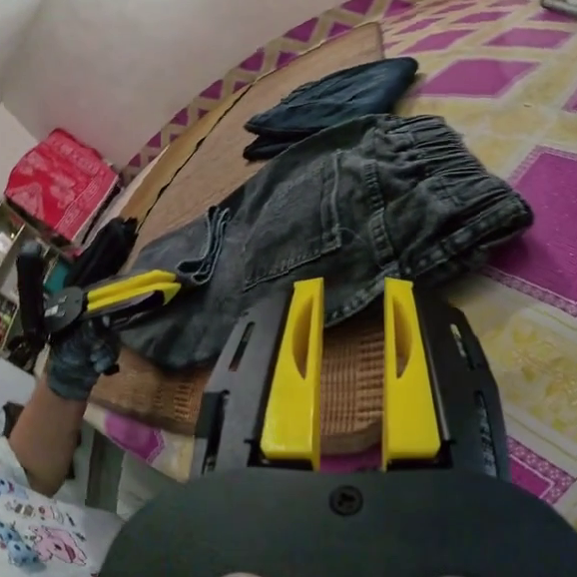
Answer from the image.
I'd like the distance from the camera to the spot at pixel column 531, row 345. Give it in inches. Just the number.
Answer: 4.9
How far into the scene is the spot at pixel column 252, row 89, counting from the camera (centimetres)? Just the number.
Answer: 128.7
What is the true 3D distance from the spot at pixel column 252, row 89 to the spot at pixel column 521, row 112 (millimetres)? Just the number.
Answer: 1446
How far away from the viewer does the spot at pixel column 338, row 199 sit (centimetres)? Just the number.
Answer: 23.9
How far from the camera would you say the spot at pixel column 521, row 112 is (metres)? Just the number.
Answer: 0.207
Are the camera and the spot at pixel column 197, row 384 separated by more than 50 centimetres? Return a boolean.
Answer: False
